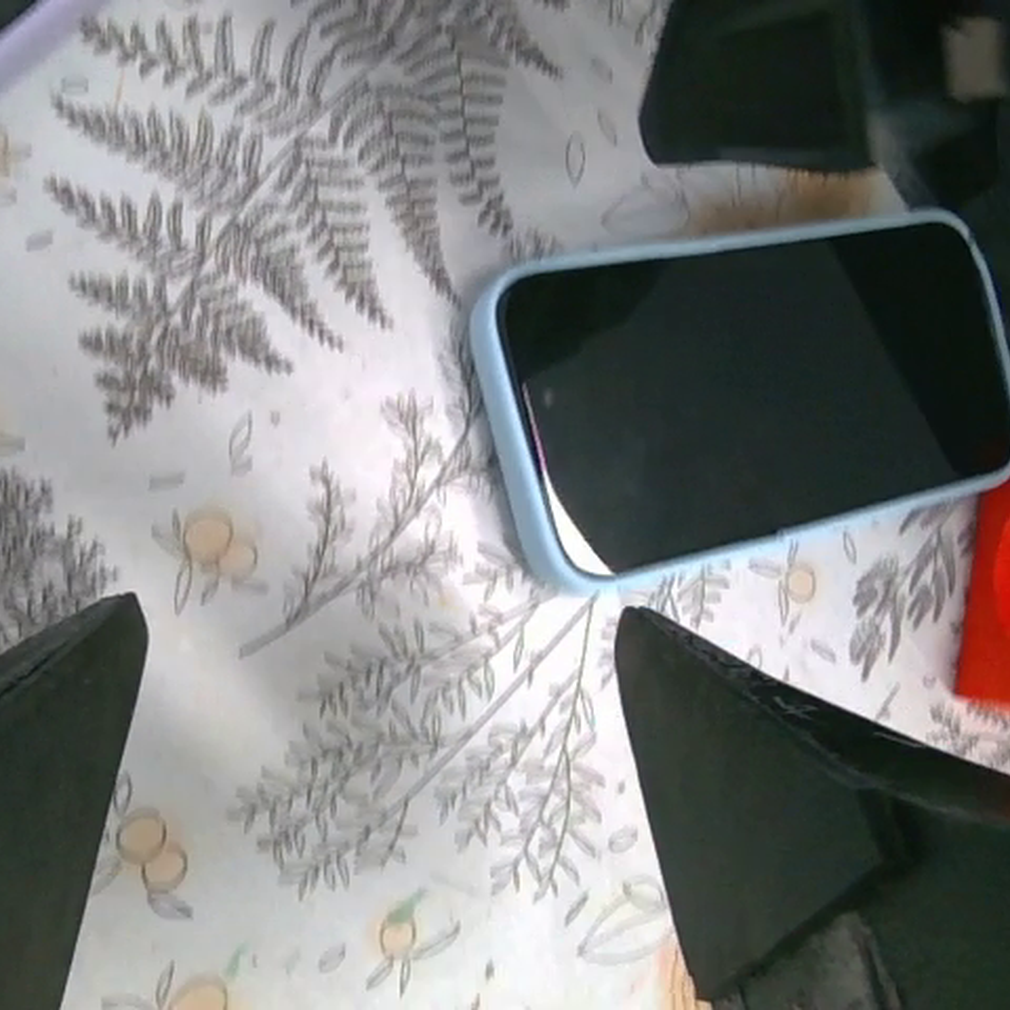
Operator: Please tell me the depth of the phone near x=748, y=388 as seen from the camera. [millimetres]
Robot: 217 millimetres
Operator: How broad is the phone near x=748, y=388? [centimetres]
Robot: 7.3 centimetres
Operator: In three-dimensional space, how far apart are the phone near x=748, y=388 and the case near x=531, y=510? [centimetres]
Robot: 6.4 centimetres
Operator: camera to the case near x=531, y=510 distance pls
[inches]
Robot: 7.9 inches
